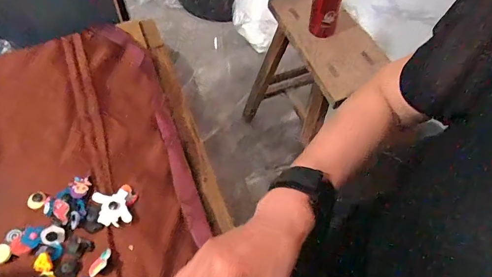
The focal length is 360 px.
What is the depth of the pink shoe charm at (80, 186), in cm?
44.0
